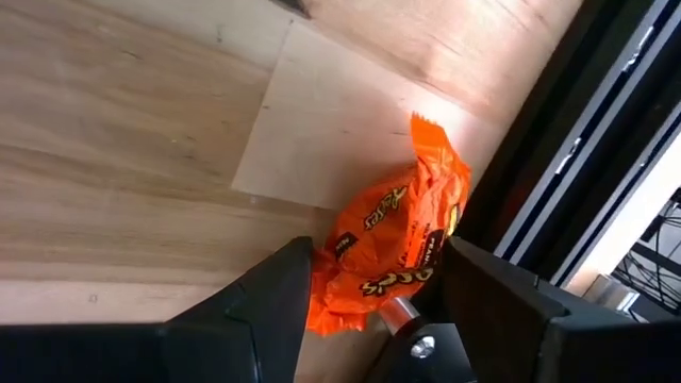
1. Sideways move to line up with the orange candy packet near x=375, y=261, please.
0.3 centimetres to the left.
